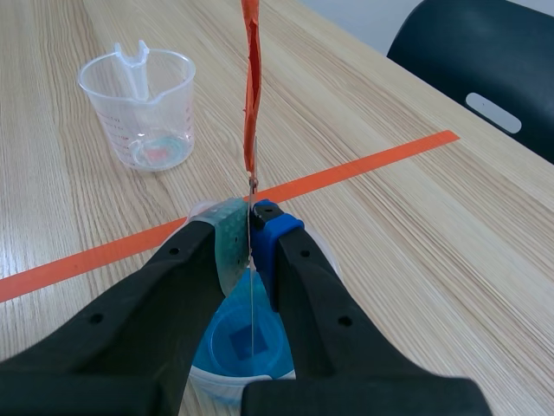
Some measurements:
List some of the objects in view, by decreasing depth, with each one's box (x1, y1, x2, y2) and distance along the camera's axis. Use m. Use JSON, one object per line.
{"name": "dark chair", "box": [388, 0, 554, 163], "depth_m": 0.490}
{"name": "clear plastic measuring cup", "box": [78, 41, 196, 171], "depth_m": 0.260}
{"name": "orange tape strip", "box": [0, 131, 459, 302], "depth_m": 0.241}
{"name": "plastic cup with blue liquid", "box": [190, 227, 339, 405], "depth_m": 0.199}

